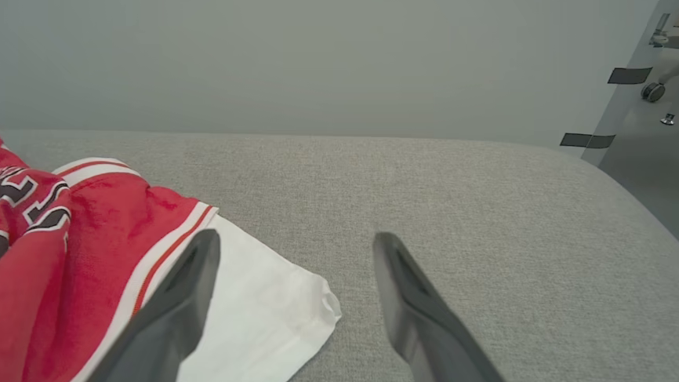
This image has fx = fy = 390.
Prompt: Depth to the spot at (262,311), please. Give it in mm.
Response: 207 mm.

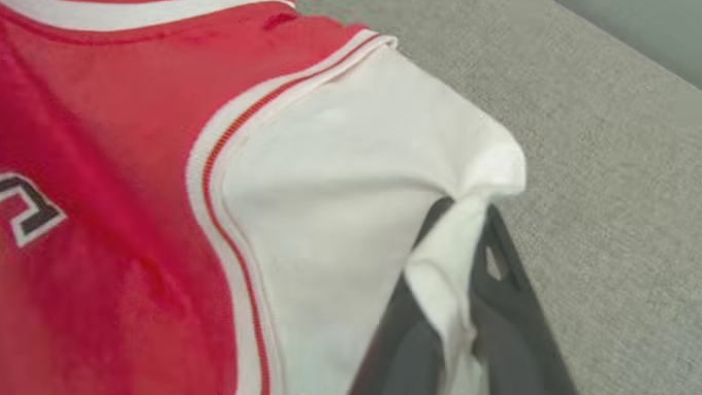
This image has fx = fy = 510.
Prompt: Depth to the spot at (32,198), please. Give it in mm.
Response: 201 mm.

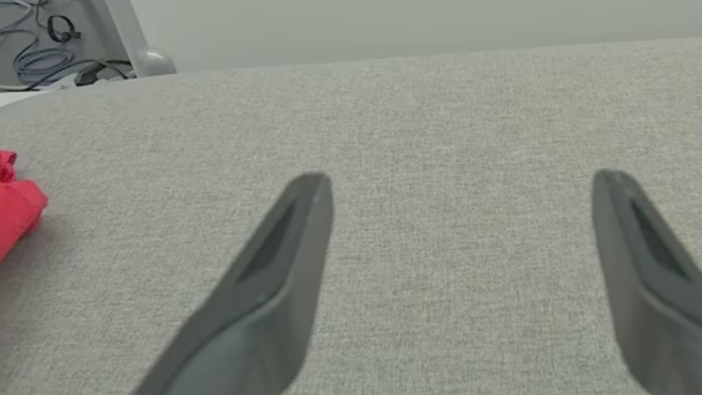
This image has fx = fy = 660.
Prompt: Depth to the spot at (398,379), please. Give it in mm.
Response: 254 mm.

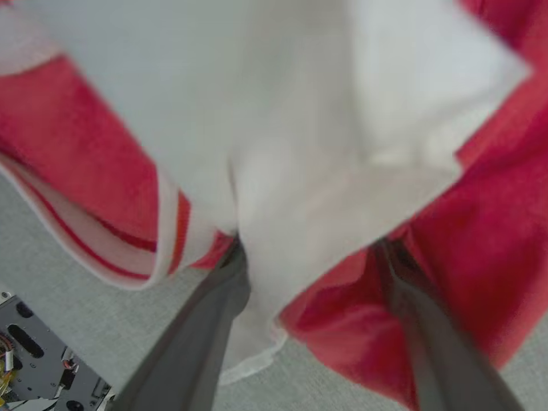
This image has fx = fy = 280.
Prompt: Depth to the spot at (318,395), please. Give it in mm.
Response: 140 mm.

